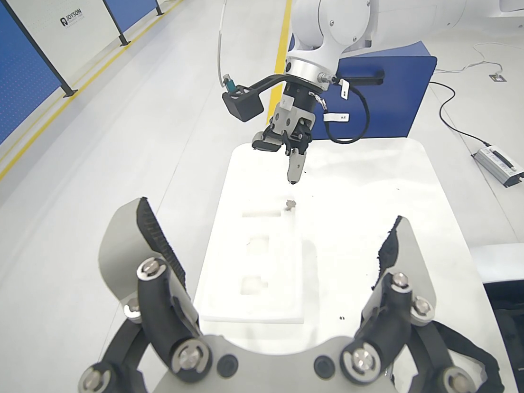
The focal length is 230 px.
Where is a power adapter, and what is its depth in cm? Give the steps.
Position in the image: (507, 172)
Edges: (481, 148), (519, 182)
Apparent size = sqrt((519 - 481)^2 + (182 - 148)^2) = 51 px
Physical size: about 28.4 cm
Depth = focal length * physical size / apparent size = 230 * 28.4 / 51 = 128.1 cm
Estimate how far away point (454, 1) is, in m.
0.293
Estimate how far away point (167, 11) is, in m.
4.161
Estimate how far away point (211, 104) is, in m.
2.028
